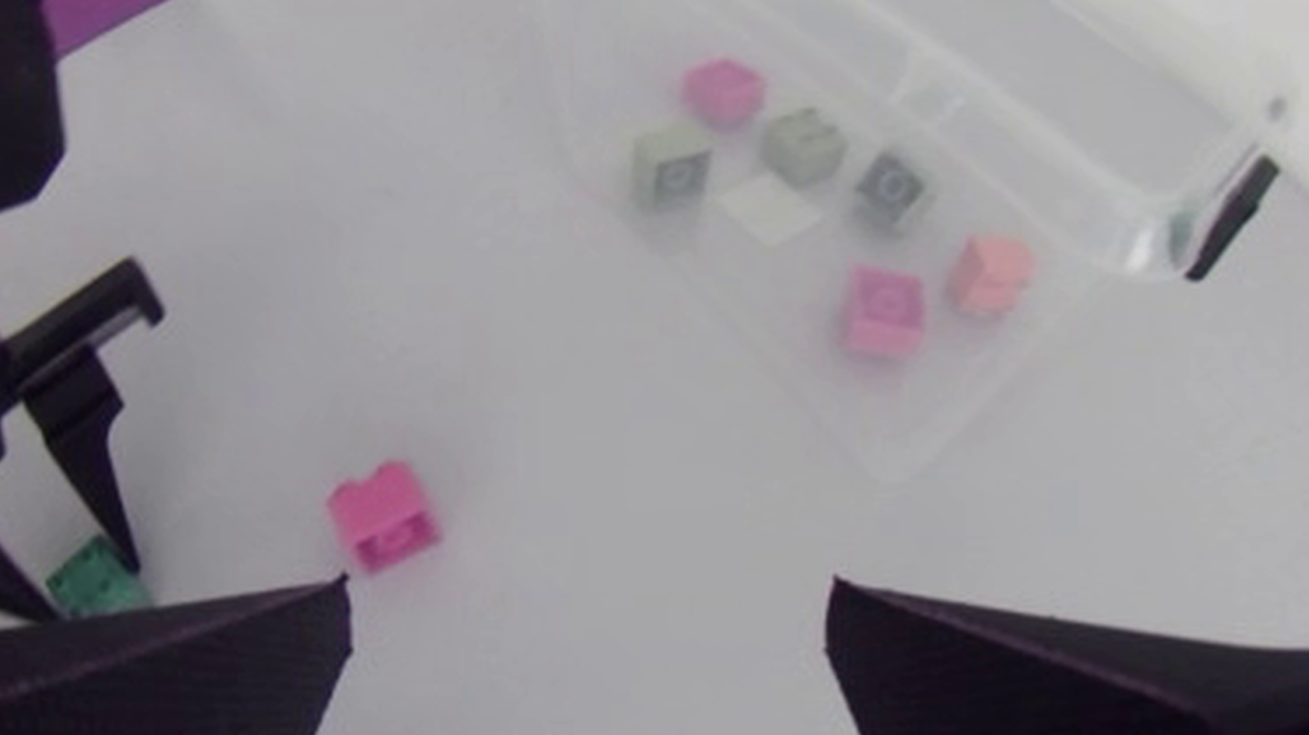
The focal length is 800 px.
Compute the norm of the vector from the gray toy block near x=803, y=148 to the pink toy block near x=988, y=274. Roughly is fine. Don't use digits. Sixty-seven millimetres.
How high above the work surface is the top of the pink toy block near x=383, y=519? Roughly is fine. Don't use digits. Thirty-one millimetres.
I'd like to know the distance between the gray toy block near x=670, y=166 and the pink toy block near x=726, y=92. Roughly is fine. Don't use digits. Sixty-six millimetres.
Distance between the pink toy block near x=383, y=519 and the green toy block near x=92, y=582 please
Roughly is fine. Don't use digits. One hundred eighteen millimetres.
